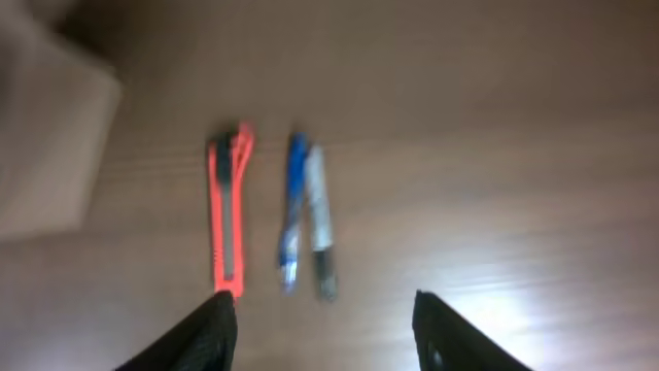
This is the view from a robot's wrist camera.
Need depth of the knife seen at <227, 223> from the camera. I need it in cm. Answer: Along the camera's viewing axis, the knife seen at <227, 223> is 30.5 cm out.
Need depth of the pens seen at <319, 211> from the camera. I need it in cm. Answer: Along the camera's viewing axis, the pens seen at <319, 211> is 30.9 cm out.
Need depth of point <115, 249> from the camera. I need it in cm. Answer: Along the camera's viewing axis, point <115, 249> is 30.0 cm out.
